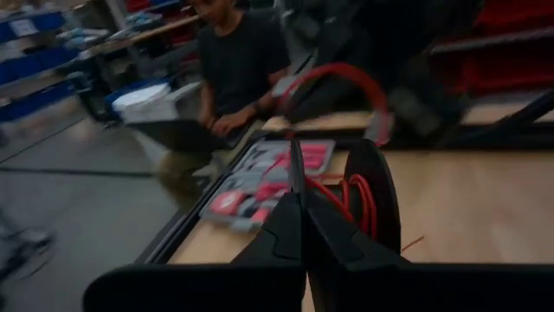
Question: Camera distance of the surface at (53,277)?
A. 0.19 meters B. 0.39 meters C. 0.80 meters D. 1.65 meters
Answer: D. 1.65 meters

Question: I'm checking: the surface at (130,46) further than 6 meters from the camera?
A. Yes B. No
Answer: B. No

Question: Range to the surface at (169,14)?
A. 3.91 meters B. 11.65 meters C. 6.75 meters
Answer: A. 3.91 meters

